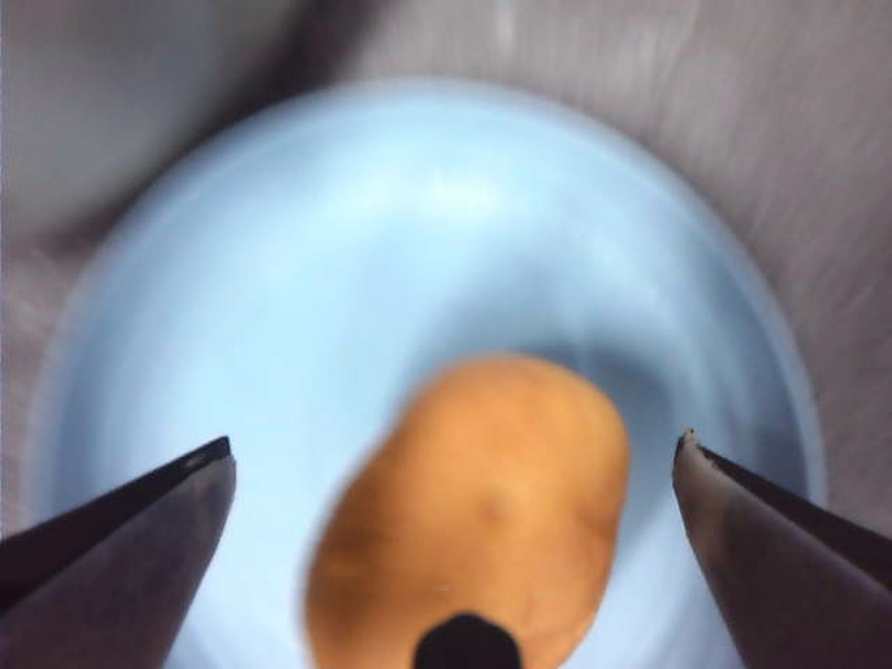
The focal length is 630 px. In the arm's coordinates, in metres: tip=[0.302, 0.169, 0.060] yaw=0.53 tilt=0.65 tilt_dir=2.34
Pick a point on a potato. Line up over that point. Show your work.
Potato: at (475, 509)
Going straight down, the gripper lands at: (456, 454)
Gap right in the picture: about 0.006 m
Gap up in the picture: about -0.010 m
Picture right, in the arm's axes = (cos(yaw), sin(yaw)) = (cos(0.53), sin(0.53)) = (0.863, 0.506)
Picture up, in the arm's axes = (-sin(yaw), cos(yaw)) = (-0.506, 0.863)
Move = gap right * picture right + gap up * picture up = 0.006 * (0.863, 0.506) + (-0.010) * (-0.506, 0.863) = (0.010, -0.006) m
Target = tip + move = (0.302, 0.169) + (0.010, -0.006) = (0.312, 0.163) m
Distance to move = sqrt(0.010^2 + (-0.006)^2) = 0.012 m
Lined up to begin with (within 0.02 m)? 0.012 < 0.02, so yes
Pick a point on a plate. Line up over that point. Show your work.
Plate: at (279, 305)
Going straight down, the gripper lands at: (456, 454)
Gap right in the picture: about -0.061 m
Gap up in the picture: about 0.046 m
Picture right, in the arm's axes = (cos(yaw), sin(yaw)) = (cos(0.53), sin(0.53)) = (0.863, 0.506)
Picture up, in the arm's axes = (-sin(yaw), cos(yaw)) = (-0.506, 0.863)
Move = gap right * picture right + gap up * picture up = -0.061 * (0.863, 0.506) + 0.046 * (-0.506, 0.863) = (-0.076, 0.009) m
Target = tip + move = (0.302, 0.169) + (-0.076, 0.009) = (0.226, 0.178) m
Distance to move = sqrt((-0.076)^2 + 0.009^2) = 0.077 m
Lined up to begin with (within 0.02 m)? 0.077 >= 0.02, so no
